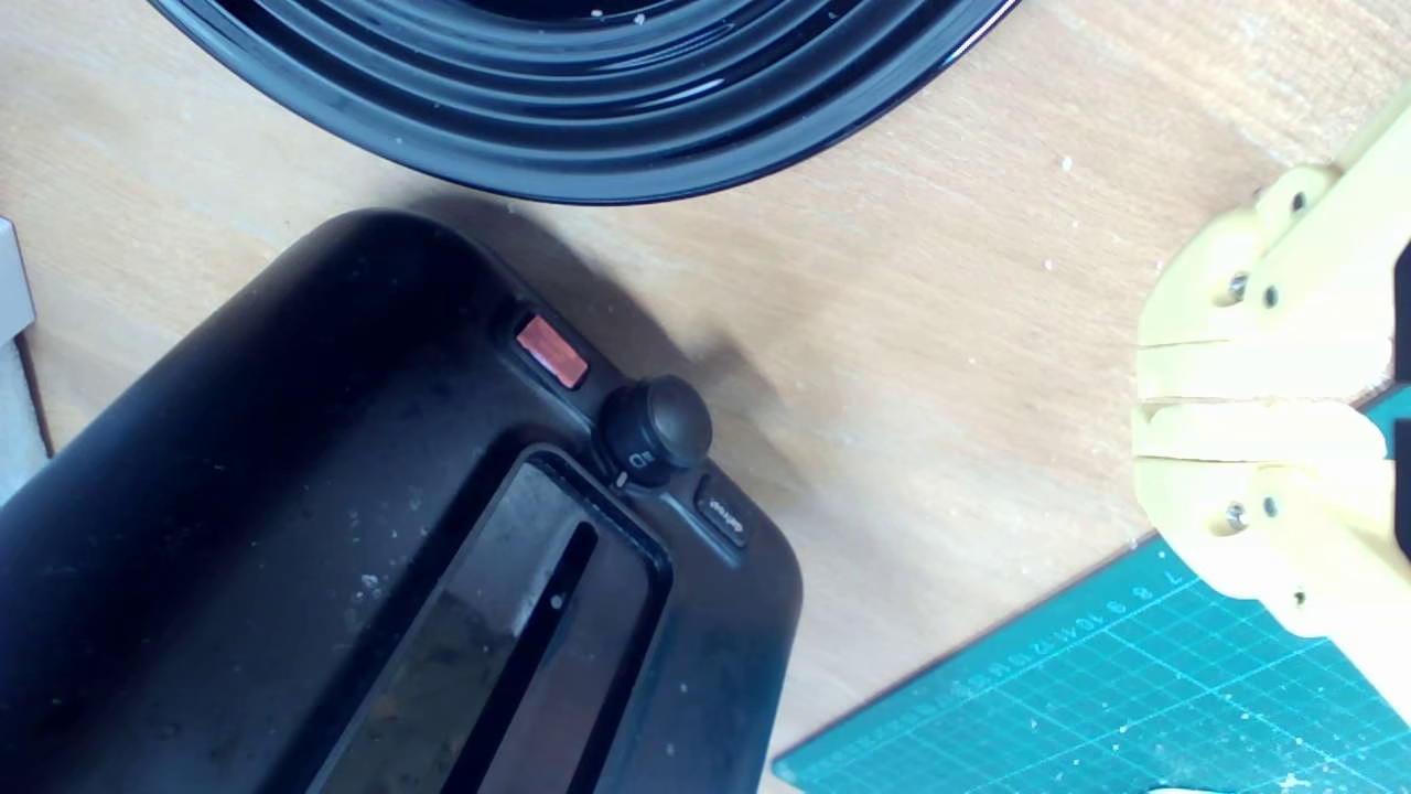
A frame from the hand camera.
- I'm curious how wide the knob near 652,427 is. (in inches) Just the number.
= 1.5
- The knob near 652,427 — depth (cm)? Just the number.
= 27.9
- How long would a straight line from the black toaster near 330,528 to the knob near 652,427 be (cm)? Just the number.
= 10.7
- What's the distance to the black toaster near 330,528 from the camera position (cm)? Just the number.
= 21.4
